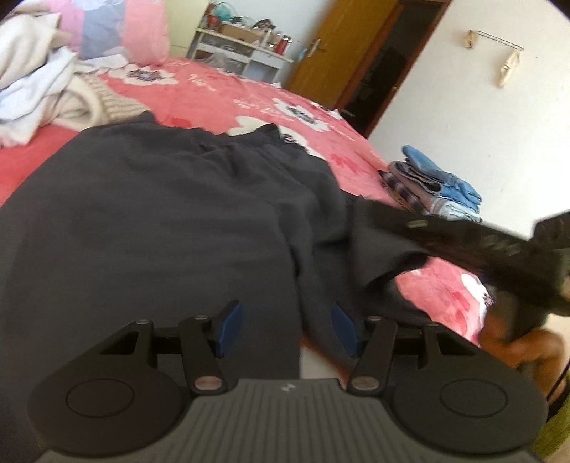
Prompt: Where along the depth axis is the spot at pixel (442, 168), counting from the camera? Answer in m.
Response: 1.479 m

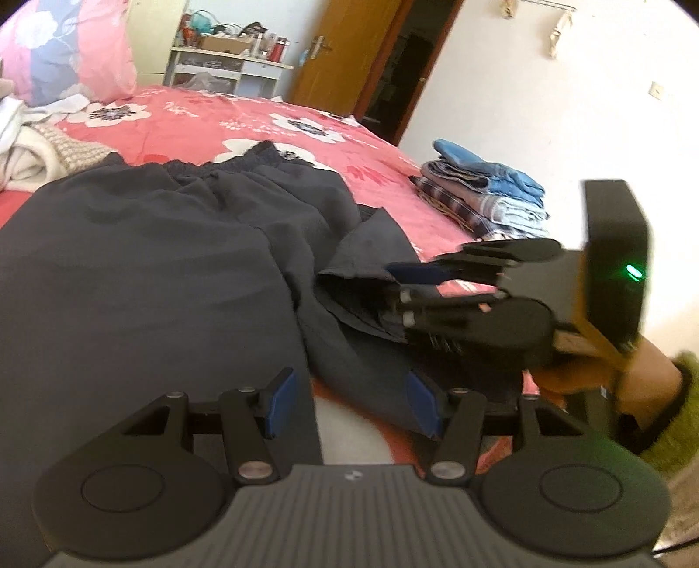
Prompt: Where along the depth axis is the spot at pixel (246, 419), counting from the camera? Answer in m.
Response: 0.082 m

